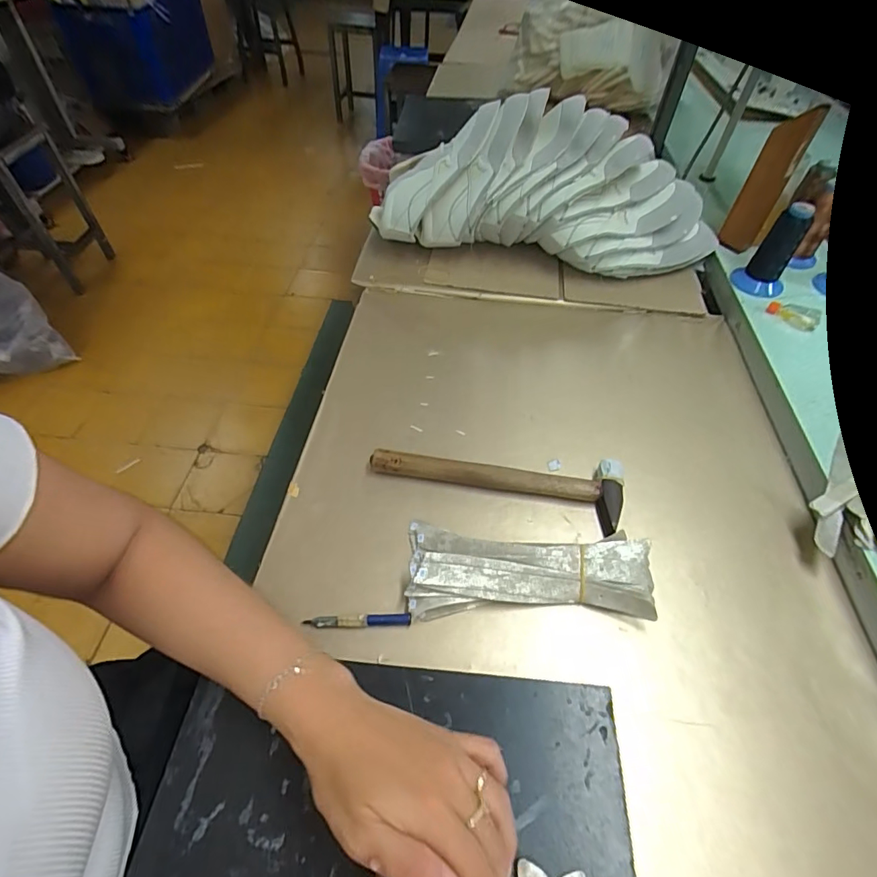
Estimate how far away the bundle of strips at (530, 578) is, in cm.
42.0
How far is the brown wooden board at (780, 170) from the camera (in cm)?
69.6
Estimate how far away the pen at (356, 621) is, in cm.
40.0
